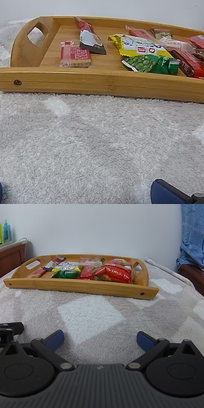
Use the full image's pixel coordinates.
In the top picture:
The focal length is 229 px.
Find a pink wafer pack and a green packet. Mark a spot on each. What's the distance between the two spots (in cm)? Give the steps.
Pink wafer pack: pixel (75, 55), depth ~ 27.0 cm
Green packet: pixel (150, 64), depth ~ 22.7 cm
Difference across the image ~ 8.3 cm
Depth difference = 27.0 - 22.7 = 4.3 cm
Straight-line distance = sqrt(difference across the image**2 + depth difference**2) = sqrt(8.3**2 + 4.3**2) = 9.3 cm
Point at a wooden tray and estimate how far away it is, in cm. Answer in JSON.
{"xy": [110, 82], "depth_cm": 21.5}
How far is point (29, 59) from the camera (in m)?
0.252
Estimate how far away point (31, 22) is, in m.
0.312
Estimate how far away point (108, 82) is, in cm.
21.5
